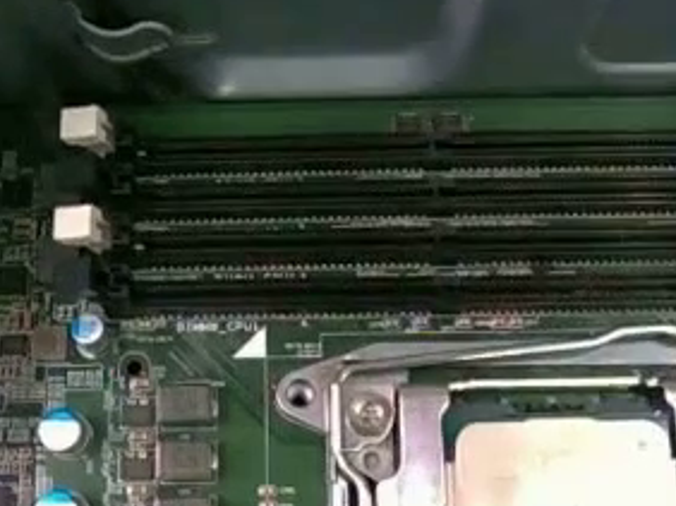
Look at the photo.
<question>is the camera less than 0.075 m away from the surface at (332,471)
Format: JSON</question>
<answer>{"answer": false}</answer>
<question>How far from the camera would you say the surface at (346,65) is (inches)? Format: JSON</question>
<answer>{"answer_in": 7.9}</answer>
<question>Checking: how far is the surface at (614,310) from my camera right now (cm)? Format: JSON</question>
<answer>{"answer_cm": 19.1}</answer>
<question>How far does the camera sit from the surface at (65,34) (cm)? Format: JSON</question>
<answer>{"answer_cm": 18.0}</answer>
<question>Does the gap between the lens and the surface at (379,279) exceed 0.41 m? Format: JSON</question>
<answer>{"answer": false}</answer>
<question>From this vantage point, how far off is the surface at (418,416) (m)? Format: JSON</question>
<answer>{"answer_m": 0.177}</answer>
